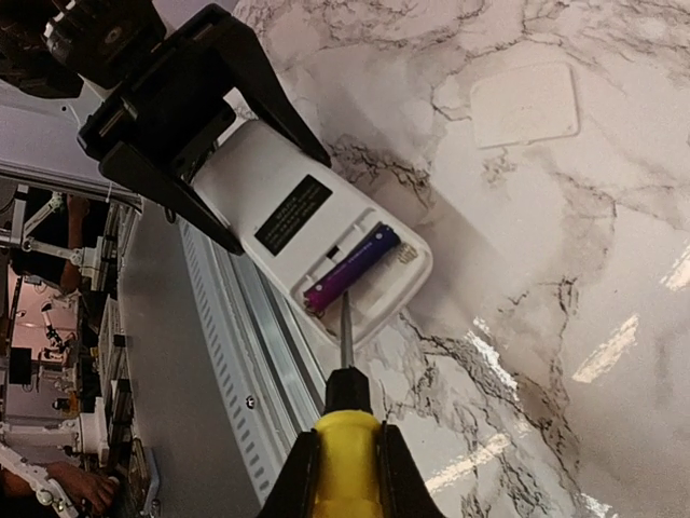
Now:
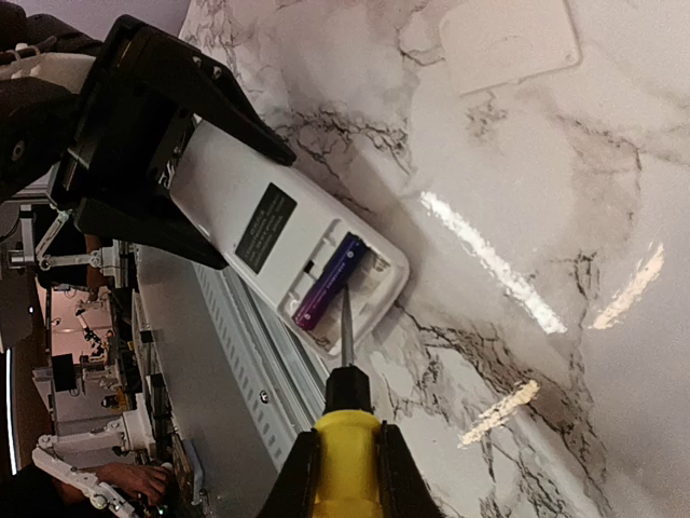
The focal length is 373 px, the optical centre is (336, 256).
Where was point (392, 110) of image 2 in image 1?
[419, 153]
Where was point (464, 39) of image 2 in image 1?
[488, 103]
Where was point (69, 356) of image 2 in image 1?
[28, 351]
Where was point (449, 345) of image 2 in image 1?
[446, 353]
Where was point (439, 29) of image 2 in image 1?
[468, 93]
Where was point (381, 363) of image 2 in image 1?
[379, 369]
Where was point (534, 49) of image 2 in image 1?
[543, 118]
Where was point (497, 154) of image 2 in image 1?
[504, 198]
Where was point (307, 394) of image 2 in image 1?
[297, 401]
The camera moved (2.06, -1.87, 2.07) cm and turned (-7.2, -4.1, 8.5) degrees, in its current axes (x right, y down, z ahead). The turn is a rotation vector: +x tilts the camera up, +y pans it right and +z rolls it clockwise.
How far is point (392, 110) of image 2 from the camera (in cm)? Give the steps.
Same point in image 1: (419, 153)
Lens distortion: too large to triangulate
Depth by eye ≈ 14.8 cm
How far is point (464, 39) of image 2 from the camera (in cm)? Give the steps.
Same point in image 1: (488, 103)
Lens distortion: too large to triangulate
Depth by eye ≈ 11.4 cm
